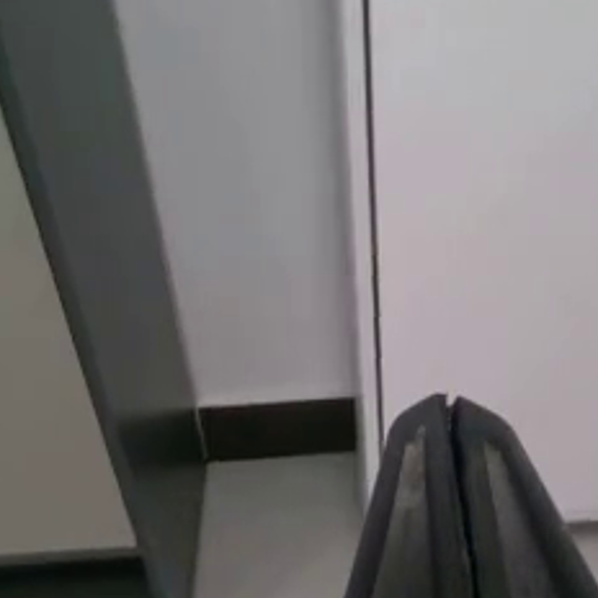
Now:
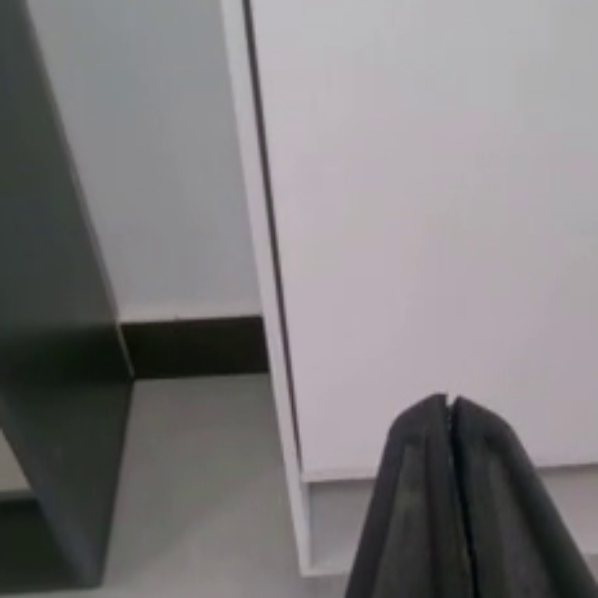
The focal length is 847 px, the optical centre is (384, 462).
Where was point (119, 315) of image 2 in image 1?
[198, 400]
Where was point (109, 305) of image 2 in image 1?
[189, 390]
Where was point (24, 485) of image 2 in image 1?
[131, 542]
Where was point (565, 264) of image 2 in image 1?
out of view
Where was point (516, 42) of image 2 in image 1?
[584, 138]
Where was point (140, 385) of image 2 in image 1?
[214, 467]
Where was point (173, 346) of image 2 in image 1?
[247, 430]
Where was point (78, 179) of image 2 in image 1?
[171, 278]
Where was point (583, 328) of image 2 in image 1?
out of view
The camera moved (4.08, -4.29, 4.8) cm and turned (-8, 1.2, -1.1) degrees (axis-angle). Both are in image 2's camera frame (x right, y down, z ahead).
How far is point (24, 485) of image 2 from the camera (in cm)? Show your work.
Match in image 1: (131, 542)
Lens distortion: small
Corrected for the turn = (131, 542) rotated by (8, -1.2, 1.1) degrees = (112, 419)
Disparity in x = 112 - 24 = 88 px
Pixels from centre = 112 - 384 = -272 px
Depth = (focal length × move right - pixels from centre × move ahead) / disparity = (847 × 4.08 - (-272) × 4.8) / 88 = (3455.76 - (-1305.6)) / 88 = 4761.36 / 88 = 54.1 cm
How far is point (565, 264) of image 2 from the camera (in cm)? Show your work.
Match in image 1: out of view, so can't triangulate
Depth ≈ 44.2 cm
